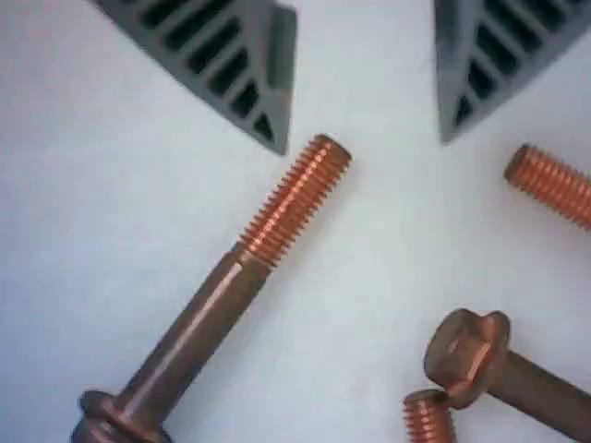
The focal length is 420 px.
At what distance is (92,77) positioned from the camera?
214 millimetres

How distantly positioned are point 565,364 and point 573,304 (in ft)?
0.084

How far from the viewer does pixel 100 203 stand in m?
0.207

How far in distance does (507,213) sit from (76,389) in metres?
0.215

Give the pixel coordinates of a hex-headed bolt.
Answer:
(479, 356)

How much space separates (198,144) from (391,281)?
0.113 metres

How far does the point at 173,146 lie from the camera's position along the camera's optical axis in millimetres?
206

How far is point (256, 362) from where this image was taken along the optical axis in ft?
0.625

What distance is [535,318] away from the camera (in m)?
0.179

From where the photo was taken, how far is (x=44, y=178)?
212 mm

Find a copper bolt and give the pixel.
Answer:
(230, 277)

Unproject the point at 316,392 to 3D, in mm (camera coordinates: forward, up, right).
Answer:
(186, -77, 9)

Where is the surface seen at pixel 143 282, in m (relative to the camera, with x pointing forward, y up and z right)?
(0.201, -0.030, -0.073)

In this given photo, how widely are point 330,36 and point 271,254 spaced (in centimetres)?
11.0

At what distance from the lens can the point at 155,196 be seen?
8.06 inches

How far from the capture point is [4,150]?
0.215 m
